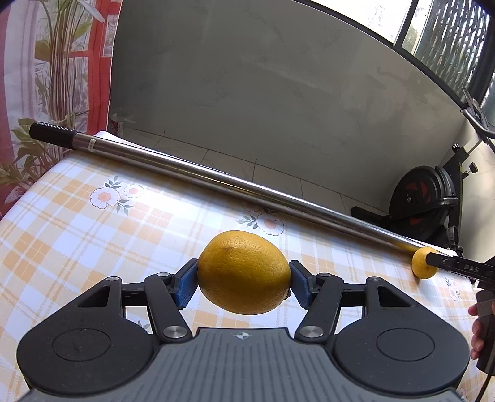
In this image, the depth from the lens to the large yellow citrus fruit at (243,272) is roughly 0.119 m.
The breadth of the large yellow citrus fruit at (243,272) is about 0.055 m.
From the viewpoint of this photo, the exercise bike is 0.924 m away.
